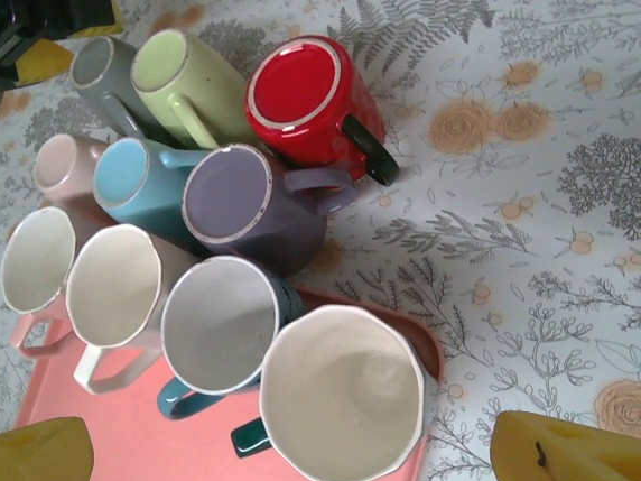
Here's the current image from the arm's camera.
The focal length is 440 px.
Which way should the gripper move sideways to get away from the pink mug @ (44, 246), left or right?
right
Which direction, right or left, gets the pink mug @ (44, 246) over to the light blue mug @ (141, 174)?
right
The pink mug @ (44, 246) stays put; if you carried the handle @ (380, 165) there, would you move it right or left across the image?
left
